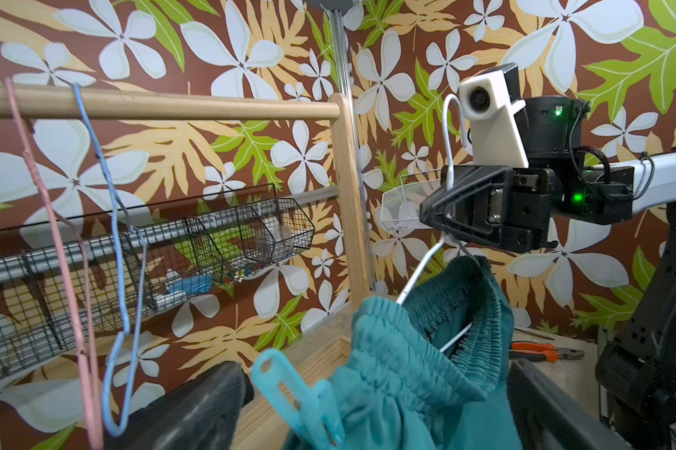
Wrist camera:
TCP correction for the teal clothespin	1.0in left, 1.4in down
